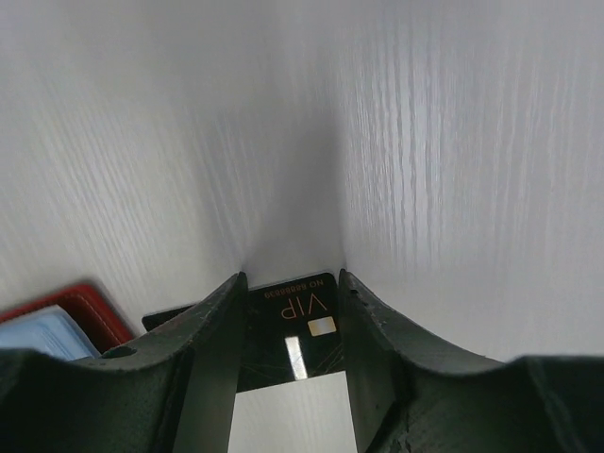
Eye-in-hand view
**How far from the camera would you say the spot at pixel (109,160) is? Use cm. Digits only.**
13.0

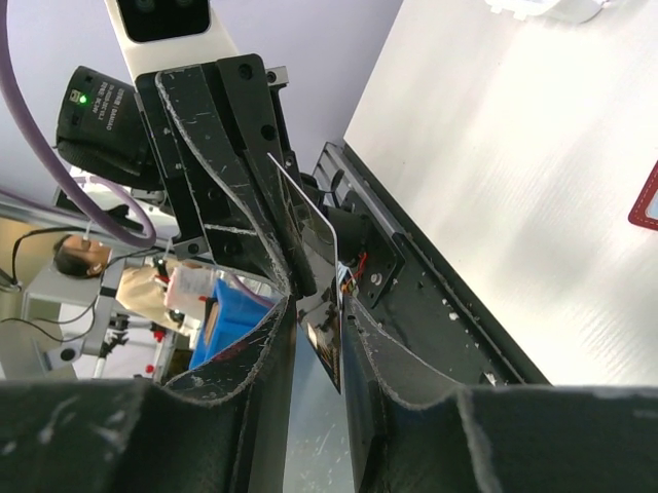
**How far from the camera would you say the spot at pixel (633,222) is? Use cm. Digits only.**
22.0

